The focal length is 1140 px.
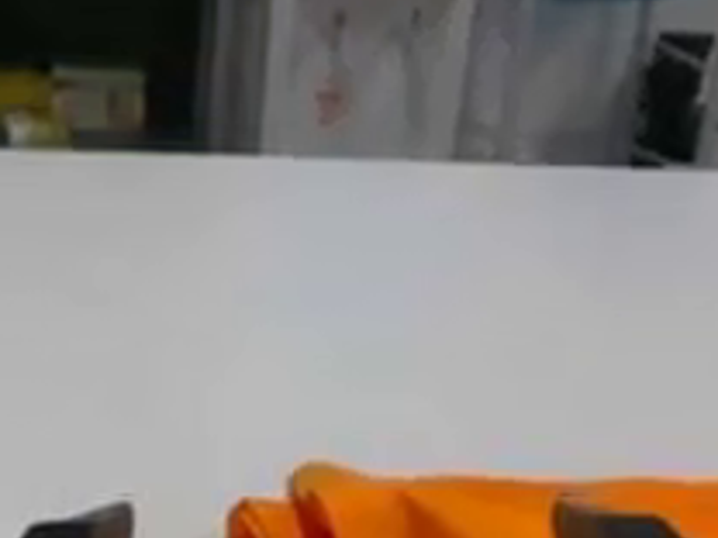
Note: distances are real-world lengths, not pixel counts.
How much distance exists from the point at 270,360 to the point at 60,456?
96 mm

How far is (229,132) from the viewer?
177.7cm

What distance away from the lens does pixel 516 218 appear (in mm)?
592

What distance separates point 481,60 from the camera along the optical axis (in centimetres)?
204.0

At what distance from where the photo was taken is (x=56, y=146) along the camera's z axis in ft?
5.43

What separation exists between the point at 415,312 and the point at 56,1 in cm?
151.6

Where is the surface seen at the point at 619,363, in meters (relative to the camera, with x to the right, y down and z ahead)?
(0.101, 0.037, 0.449)

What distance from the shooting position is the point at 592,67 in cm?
210.0

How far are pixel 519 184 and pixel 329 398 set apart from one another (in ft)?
0.91

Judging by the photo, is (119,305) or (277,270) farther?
(277,270)

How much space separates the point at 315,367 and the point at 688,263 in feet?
0.74

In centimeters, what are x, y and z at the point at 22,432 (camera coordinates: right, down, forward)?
(-10.8, 5.2, 35.7)

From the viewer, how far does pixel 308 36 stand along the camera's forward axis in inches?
62.06

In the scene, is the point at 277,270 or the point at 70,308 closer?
the point at 70,308

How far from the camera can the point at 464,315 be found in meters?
0.47

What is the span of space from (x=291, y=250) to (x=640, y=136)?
167.4 centimetres

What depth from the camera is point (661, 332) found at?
1.575 feet

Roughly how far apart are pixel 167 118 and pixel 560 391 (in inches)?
61.75

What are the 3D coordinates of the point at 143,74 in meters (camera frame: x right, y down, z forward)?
(-0.349, -0.313, 1.805)

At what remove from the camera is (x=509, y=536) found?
28.7 centimetres
